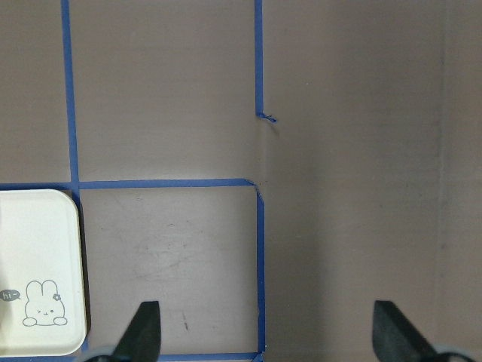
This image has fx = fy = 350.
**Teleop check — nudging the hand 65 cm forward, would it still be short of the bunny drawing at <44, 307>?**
No

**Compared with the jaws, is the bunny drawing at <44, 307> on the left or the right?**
Left, that's it.

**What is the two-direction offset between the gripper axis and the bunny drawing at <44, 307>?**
Go 28.1 cm to the left and 14.4 cm down.

